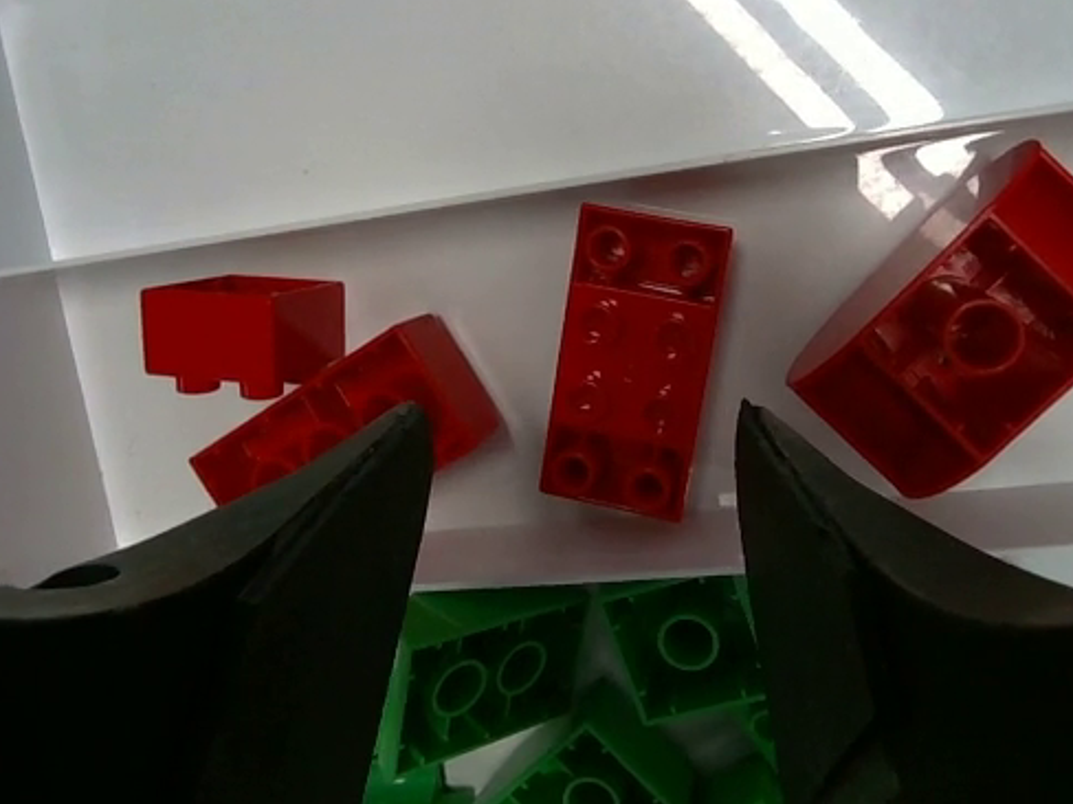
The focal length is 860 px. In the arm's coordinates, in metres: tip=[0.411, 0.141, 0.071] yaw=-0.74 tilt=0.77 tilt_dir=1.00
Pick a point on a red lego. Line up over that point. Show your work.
Red lego: at (636, 354)
Spot straight below the gripper: (612, 389)
Error right in the picture: about 0.005 m
Error up in the picture: about 0.007 m
Picture right, in the arm's axes = (cos(yaw), sin(yaw)) = (cos(-0.74), sin(-0.74)) = (0.738, -0.674)
Picture up, in the arm's axes = (-sin(yaw), cos(yaw)) = (0.674, 0.738)
Move = error right * picture right + error up * picture up = 0.005 * (0.738, -0.674) + 0.007 * (0.674, 0.738) = (0.008, 0.002) m
Target = tip + move = (0.411, 0.141) + (0.008, 0.002) = (0.419, 0.143) m
Length of the move = sqrt(0.008^2 + 0.002^2) = 0.008 m
Already lined up (within 0.02 m)? 0.008 < 0.02, so yes
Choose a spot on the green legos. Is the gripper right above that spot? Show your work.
Green legos: at (577, 726)
Spot straight below the gripper: (612, 389)
Error right in the picture: about -0.008 m
Error up in the picture: about -0.078 m
Picture right, in the arm's axes = (cos(yaw), sin(yaw)) = (cos(-0.74), sin(-0.74)) = (0.738, -0.674)
Picture up, in the arm's axes = (-sin(yaw), cos(yaw)) = (0.674, 0.738)
Move = error right * picture right + error up * picture up = -0.008 * (0.738, -0.674) + (-0.078) * (0.674, 0.738) = (-0.058, -0.052) m
Target = tip + move = (0.411, 0.141) + (-0.058, -0.052) = (0.353, 0.089) m
Length of the move = sqrt((-0.058)^2 + (-0.052)^2) = 0.078 m
Lined up (within 0.02 m)? 0.078 >= 0.02, so no
